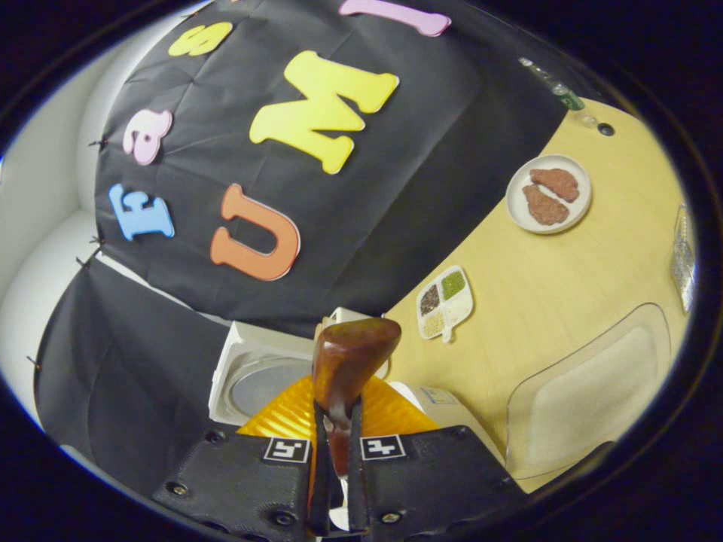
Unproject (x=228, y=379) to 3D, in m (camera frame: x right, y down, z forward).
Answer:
(-0.175, 0.166, 0.260)

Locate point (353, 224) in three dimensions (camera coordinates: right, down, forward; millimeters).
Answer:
(-21, -149, 675)

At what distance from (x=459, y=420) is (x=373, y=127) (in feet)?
2.347

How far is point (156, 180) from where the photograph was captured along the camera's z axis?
56.3 centimetres

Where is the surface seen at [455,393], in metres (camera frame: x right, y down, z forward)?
(0.190, 0.264, 0.389)

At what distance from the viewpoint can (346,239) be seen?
0.702m

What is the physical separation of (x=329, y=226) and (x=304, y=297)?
0.309 meters

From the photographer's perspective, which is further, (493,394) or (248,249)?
(248,249)

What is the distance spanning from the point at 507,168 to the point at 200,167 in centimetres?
89.6

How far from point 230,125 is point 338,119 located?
12.60 inches

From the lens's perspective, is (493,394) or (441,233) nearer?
(493,394)

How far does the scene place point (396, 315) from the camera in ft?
2.424

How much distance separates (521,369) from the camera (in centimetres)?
29.8

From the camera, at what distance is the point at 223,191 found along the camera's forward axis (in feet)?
2.027

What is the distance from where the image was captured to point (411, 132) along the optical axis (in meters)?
0.510

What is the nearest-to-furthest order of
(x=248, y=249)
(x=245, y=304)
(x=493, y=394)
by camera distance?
(x=493, y=394)
(x=248, y=249)
(x=245, y=304)

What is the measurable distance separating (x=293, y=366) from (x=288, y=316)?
0.627m

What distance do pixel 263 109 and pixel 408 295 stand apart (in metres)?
0.761

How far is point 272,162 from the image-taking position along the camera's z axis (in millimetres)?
581

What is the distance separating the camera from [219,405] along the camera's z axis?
26.5 cm

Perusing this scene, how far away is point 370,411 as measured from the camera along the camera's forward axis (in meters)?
0.092

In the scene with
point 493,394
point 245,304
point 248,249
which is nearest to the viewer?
point 493,394
